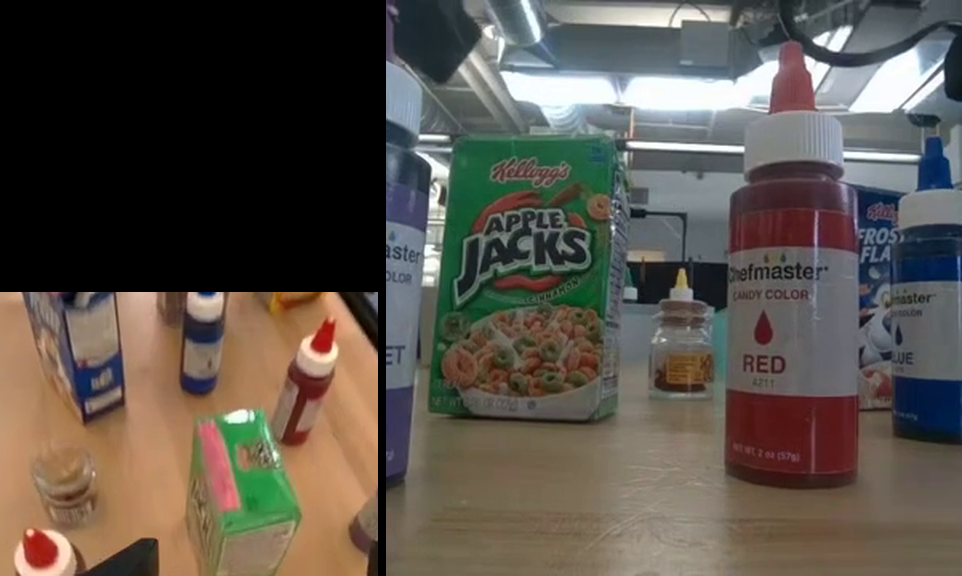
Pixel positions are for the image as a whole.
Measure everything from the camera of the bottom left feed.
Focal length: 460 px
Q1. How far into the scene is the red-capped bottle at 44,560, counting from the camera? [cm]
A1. 21.9 cm or so.

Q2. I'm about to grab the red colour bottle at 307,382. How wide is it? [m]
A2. Somewhere near 0.033 m.

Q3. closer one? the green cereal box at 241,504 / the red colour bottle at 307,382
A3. The green cereal box is the nearer one.

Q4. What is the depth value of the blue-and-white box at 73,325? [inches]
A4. Roughly 11.7 in.

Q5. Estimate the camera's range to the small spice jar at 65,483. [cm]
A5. The camera is 29.5 cm from the small spice jar at 65,483.

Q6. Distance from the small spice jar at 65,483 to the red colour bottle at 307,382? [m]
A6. It comes to 0.183 m.

